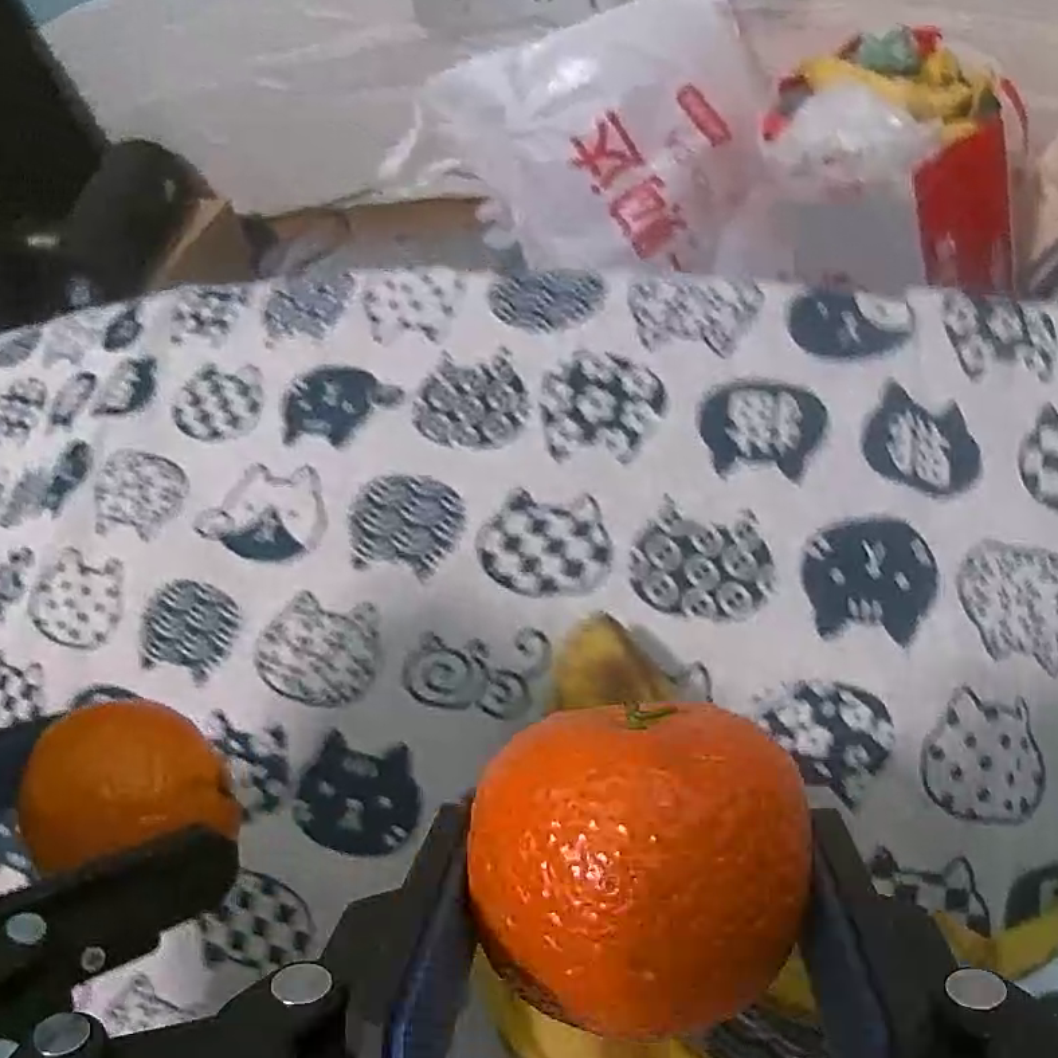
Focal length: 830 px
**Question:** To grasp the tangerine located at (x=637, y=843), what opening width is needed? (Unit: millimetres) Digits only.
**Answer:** 43

